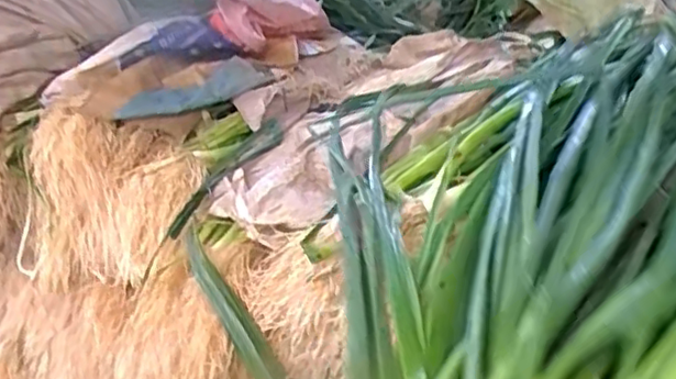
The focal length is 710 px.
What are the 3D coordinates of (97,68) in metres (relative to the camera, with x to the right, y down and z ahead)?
(-0.303, -0.153, 0.897)

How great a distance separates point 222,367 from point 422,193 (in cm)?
23.0

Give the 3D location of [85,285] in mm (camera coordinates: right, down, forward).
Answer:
(-284, 107, 813)

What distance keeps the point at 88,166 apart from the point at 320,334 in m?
0.406

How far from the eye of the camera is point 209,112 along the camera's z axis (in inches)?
35.30

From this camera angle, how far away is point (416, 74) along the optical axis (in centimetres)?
94.8

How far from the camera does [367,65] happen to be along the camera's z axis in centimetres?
100.4

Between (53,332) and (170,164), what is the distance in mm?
258

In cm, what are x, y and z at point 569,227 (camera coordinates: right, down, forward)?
(13.5, 2.2, 41.0)

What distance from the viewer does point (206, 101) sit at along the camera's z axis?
89.1 cm

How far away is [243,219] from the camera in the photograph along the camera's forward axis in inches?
27.38

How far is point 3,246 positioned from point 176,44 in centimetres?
33.3

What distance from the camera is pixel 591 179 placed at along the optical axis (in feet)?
1.486

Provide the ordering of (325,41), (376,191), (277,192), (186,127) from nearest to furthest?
(376,191) → (277,192) → (186,127) → (325,41)

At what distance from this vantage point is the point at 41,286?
848mm

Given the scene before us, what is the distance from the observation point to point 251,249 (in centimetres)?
69.3

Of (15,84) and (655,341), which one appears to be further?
(15,84)

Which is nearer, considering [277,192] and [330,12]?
[277,192]

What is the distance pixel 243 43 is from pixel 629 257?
64.9cm

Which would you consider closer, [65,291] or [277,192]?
[277,192]

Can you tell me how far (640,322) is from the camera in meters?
0.357

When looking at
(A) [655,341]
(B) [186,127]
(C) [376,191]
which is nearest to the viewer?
(A) [655,341]

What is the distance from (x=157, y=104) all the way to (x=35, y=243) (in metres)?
0.225
